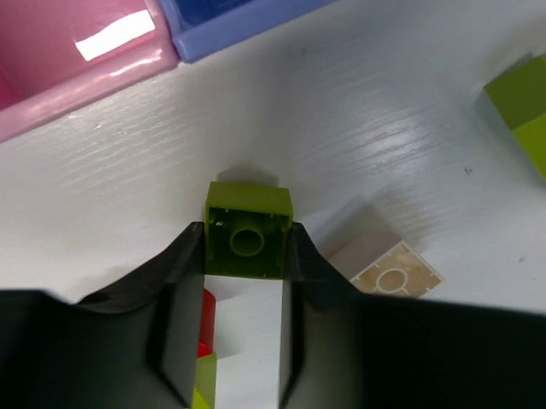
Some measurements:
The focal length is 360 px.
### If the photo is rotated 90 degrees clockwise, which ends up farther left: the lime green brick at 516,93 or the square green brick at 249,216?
the square green brick

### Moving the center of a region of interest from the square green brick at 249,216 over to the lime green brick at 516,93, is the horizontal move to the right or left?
right

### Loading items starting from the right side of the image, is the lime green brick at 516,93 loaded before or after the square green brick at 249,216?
before

